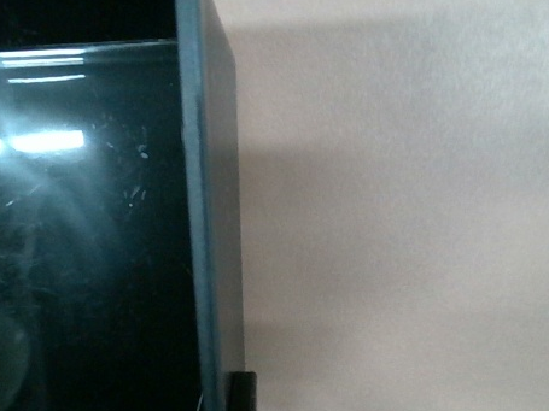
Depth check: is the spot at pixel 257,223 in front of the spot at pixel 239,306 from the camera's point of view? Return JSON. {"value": false}
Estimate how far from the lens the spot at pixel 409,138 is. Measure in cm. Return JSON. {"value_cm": 18.9}
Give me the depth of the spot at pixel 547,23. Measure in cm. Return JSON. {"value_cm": 17.7}
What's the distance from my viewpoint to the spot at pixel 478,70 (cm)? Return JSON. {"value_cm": 18.2}
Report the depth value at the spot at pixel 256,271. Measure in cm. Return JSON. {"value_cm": 20.2}
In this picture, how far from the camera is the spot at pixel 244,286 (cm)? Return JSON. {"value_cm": 20.2}
